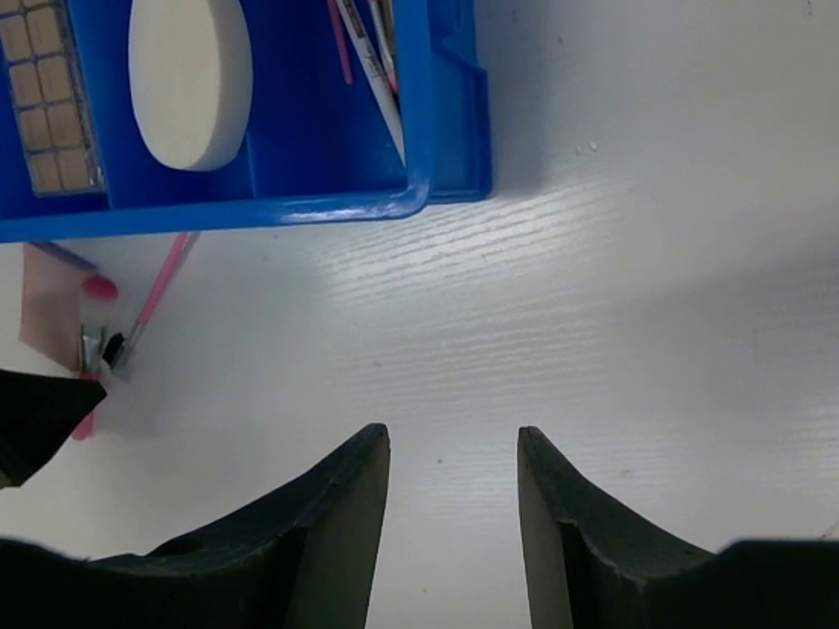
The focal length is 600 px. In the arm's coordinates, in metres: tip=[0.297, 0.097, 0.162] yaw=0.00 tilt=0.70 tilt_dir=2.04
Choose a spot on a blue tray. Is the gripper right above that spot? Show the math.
Blue tray: pixel (316, 161)
Where the gripper would land: (577, 327)
Error right in the picture: about -0.120 m
Error up in the picture: about 0.076 m
Picture right, in the arm's axes = (cos(yaw), sin(yaw)) = (cos(0.00), sin(0.00)) = (1.000, 0.000)
Picture up, in the arm's axes = (-sin(yaw), cos(yaw)) = (0.000, 1.000)
Move = error right * picture right + error up * picture up = -0.120 * (1.000, 0.000) + 0.076 * (0.000, 1.000) = (-0.120, 0.076) m
Goal = tip + move = (0.297, 0.097) + (-0.120, 0.076) = (0.177, 0.173) m
Distance to move = sqrt((-0.120)^2 + 0.076^2) = 0.142 m
Lined up (within 0.02 m)? 0.142 >= 0.02, so no
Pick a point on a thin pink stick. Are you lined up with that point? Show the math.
Thin pink stick: pixel (343, 60)
Where the gripper would land: (577, 327)
Error right in the picture: about -0.110 m
Error up in the picture: about 0.121 m
Picture right, in the arm's axes = (cos(yaw), sin(yaw)) = (cos(0.00), sin(0.00)) = (1.000, 0.000)
Picture up, in the arm's axes = (-sin(yaw), cos(yaw)) = (0.000, 1.000)
Move = error right * picture right + error up * picture up = -0.110 * (1.000, 0.000) + 0.121 * (0.000, 1.000) = (-0.110, 0.121) m
Goal = tip + move = (0.297, 0.097) + (-0.110, 0.121) = (0.187, 0.218) m
Distance to move = sqrt((-0.110)^2 + 0.121^2) = 0.164 m
Lined up (within 0.02 m)? 0.164 >= 0.02, so no
